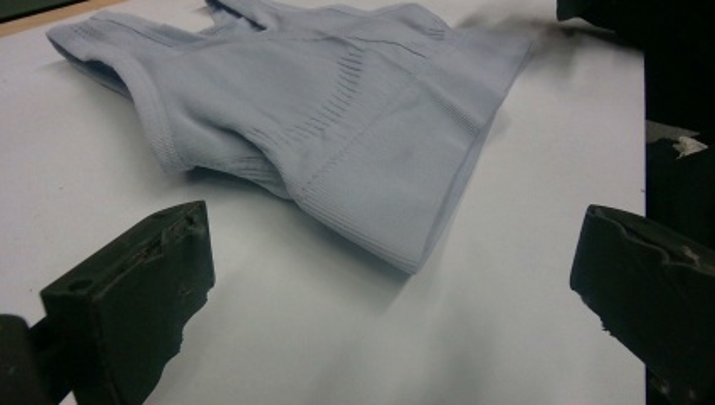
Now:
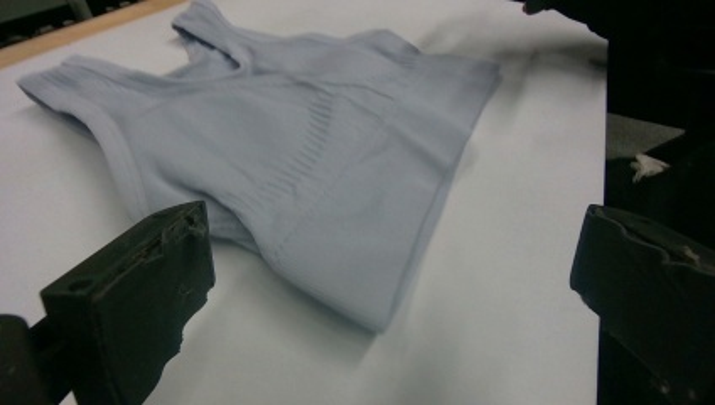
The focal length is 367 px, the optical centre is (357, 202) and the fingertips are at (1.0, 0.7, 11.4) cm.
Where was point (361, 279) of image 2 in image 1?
[393, 220]
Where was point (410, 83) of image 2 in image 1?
[440, 51]
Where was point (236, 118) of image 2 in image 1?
[264, 67]
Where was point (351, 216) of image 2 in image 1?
[381, 163]
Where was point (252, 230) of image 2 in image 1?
[278, 165]
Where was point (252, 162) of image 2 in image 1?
[279, 106]
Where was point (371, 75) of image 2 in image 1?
[400, 40]
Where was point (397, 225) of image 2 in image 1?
[428, 177]
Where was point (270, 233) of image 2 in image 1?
[298, 169]
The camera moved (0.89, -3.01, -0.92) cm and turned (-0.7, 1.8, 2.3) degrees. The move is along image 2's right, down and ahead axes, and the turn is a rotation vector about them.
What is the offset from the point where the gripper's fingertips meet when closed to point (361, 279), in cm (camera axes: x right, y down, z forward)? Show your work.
Match in image 1: (393, 220)
Lens distortion: small
Without the rotation = (393, 220) rotated by (0.7, -1.8, -2.3) degrees = (382, 214)
Parallax in y = 214 - 279 = -65 px
Pixels from centre = 214 - 202 = 12 px
Depth = (focal length * move down - pixels from centre * move ahead) / parallax = (367 * (-3.01) - 12 * (-0.92)) / (-65) = (-1104.67 - (-11.04)) / (-65) = -1093.63 / (-65) = 16.8 cm
Right of the camera = (x - centre x) * depth / focal length = (361 - 357) * 16.8 / 367 = 0.2 cm
Down from the camera = (y - centre y) * depth / focal length = (279 - 202) * 16.8 / 367 = 3.5 cm
Offset = (right, down, depth) - fingertips = (0.2, 3.5, 16.8) - (1.0, 0.7, 11.4) = (-0.8, 2.8, 5.4) cm
Between the fingers? no
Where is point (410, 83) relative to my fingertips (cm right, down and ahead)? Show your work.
Match in image 1: (440, 51)
Lens distortion: small
Without the rotation = (440, 51) rotated by (0.7, -1.8, -2.3) degrees = (422, 44)
Parallax in y = 44 - 83 = -39 px
Pixels from centre = 44 - 202 = -158 px
Depth = (focal length * move down - pixels from centre * move ahead) / parallax = (367 * (-3.01) - (-158) * (-0.92)) / (-39) = (-1104.67 - 145.36) / (-39) = -1250.03 / (-39) = 32.1 cm
Right of the camera = (x - centre x) * depth / focal length = (410 - 357) * 32.1 / 367 = 4.6 cm
Down from the camera = (y - centre y) * depth / focal length = (83 - 202) * 32.1 / 367 = -10.4 cm
Offset = (right, down, depth) - fingertips = (4.6, -10.4, 32.1) - (1.0, 0.7, 11.4) = (3.6, -11.1, 20.7) cm
Between the fingers? no
